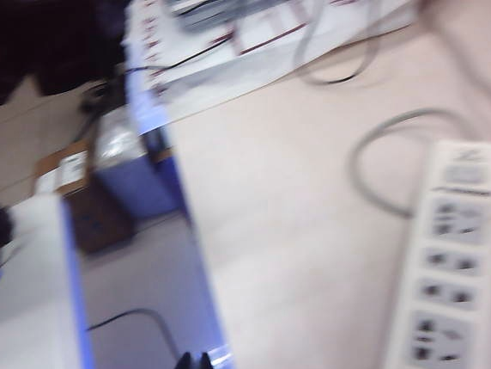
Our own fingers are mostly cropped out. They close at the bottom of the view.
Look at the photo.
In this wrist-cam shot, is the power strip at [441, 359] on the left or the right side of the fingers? right
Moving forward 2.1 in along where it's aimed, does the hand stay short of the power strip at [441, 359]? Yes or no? Yes.
